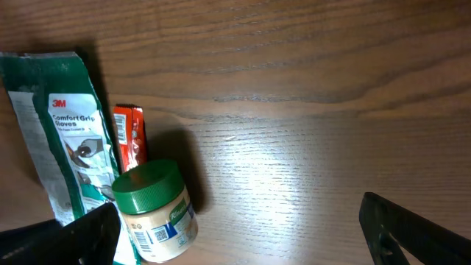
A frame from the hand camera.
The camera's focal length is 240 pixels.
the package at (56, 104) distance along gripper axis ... 17.4 centimetres
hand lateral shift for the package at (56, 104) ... left 19.5 centimetres
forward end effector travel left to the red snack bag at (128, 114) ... 16.4 centimetres
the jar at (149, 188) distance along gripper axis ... 9.9 centimetres
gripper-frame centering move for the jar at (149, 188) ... left 7.5 centimetres and down 6.3 centimetres
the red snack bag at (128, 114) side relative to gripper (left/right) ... left
